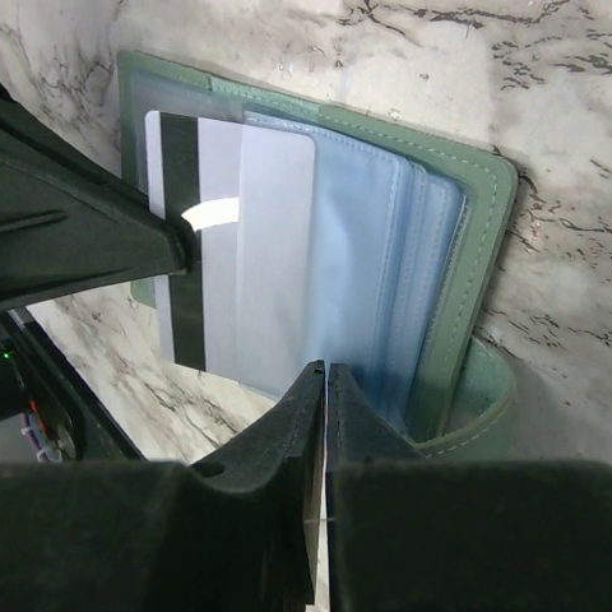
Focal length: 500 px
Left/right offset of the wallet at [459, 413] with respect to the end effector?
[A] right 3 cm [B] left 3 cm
[A] right 3 cm
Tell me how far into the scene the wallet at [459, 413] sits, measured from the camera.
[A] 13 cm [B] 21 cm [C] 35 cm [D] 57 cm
[A] 13 cm
